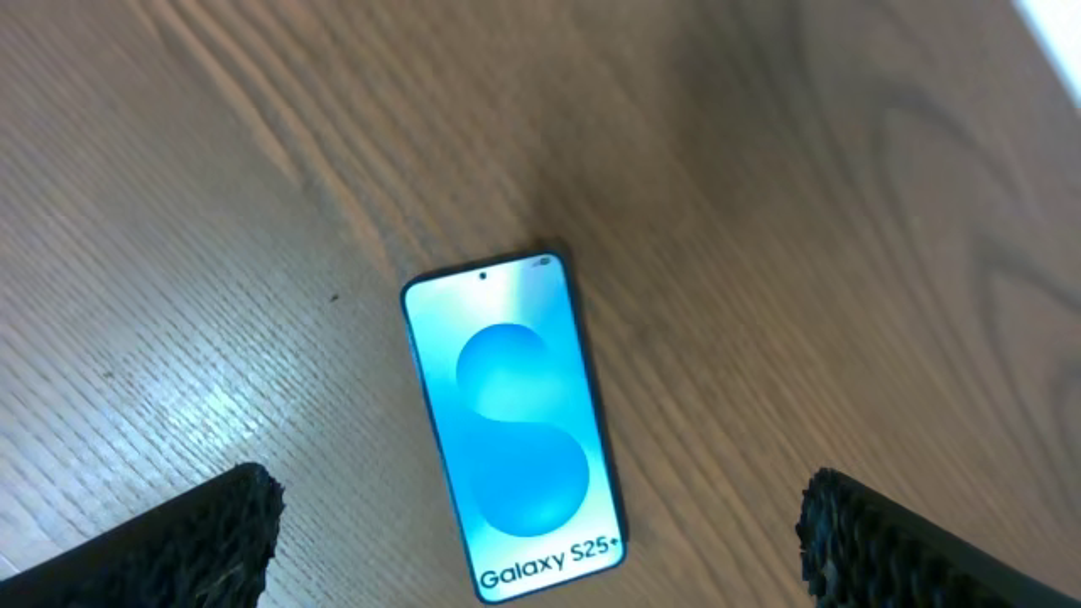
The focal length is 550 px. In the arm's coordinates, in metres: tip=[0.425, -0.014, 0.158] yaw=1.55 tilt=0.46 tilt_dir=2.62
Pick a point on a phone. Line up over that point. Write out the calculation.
Phone: at (497, 336)
Going straight down, the gripper lands at: (462, 361)
Gap right in the picture ≈ 0.016 m
Gap up in the picture ≈ 0.010 m
Picture right, in the arm's axes = (cos(yaw), sin(yaw)) = (cos(1.55), sin(1.55)) = (0.021, 1.000)
Picture up, in the arm's axes = (-sin(yaw), cos(yaw)) = (-1.000, 0.021)
Move = gap right × picture right + gap up × picture up = 0.016 × (0.021, 1.000) + 0.010 × (-1.000, 0.021) = (-0.010, 0.016) m
New position = tip + move = (0.425, -0.014) + (-0.010, 0.016) = (0.415, 0.002) m
Distance to move = √((-0.010)² + 0.016²) = 0.019 m
Lined up before moving (within 0.02 m)? 0.019 < 0.02, so yes
